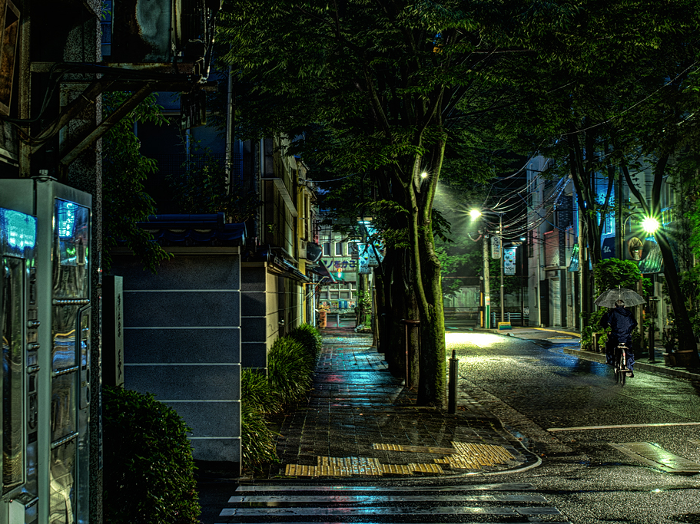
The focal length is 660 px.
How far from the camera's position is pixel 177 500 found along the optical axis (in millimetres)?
5413

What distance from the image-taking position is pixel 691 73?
17.7 metres

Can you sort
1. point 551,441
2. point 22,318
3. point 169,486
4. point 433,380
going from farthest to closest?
point 433,380 > point 551,441 > point 169,486 > point 22,318

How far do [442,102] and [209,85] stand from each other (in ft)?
36.2

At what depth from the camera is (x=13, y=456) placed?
3.07 metres

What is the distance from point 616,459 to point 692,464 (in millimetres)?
951

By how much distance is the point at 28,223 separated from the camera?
10.7 feet

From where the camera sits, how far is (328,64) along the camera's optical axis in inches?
526

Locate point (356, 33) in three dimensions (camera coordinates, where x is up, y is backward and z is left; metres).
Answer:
(4.53, -13.09, -0.12)

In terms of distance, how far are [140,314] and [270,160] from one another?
36.5ft

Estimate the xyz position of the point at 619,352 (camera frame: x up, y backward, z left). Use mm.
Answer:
(-2329, -17130, -6925)

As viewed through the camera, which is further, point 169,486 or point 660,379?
point 660,379

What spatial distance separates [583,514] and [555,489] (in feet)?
3.55

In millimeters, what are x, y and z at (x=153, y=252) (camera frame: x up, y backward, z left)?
(113, -7433, 2225)

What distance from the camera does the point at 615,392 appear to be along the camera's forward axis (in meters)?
16.2

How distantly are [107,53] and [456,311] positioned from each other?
2213 inches

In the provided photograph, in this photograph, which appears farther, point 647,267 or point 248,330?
point 647,267

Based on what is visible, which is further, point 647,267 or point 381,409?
point 647,267

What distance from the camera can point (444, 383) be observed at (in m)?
13.9

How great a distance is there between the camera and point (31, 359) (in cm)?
324

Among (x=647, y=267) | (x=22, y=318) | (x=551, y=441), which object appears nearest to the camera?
(x=22, y=318)

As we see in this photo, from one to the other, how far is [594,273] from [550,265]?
25241 mm

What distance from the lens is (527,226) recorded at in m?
48.3
